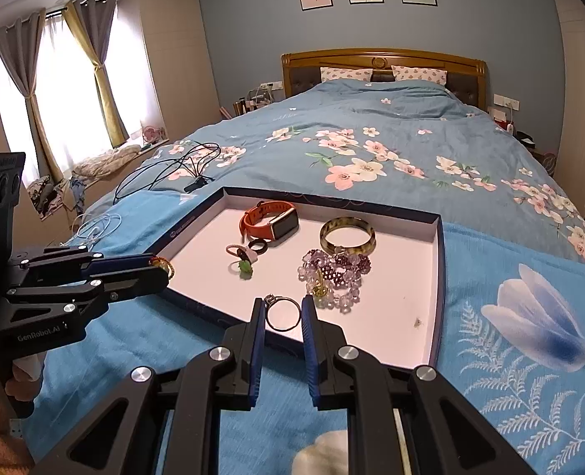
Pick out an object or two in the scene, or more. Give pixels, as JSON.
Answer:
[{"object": "thin silver ring", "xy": [282, 314]}]

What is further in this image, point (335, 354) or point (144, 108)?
point (144, 108)

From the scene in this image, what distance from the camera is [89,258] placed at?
14.3cm

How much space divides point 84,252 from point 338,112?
1.117 m

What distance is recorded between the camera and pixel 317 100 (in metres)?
1.514

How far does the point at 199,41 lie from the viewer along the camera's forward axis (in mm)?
2097

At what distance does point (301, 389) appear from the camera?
0.159m

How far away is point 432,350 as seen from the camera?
0.146 m

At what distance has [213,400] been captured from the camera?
0.195 feet

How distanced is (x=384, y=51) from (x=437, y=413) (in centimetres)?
230.0

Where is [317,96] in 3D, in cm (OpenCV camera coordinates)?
(18.2, -97.9, 158.9)

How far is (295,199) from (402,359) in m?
0.227

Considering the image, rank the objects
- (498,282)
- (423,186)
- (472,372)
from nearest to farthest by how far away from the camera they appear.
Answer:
(472,372)
(498,282)
(423,186)

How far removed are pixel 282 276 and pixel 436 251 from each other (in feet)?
0.527

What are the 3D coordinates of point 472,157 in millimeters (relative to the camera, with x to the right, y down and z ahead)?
(625, -280, 700)

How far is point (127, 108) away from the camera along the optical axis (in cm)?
196.3

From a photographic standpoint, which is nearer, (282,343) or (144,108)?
(282,343)

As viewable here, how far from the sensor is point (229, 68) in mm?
2328
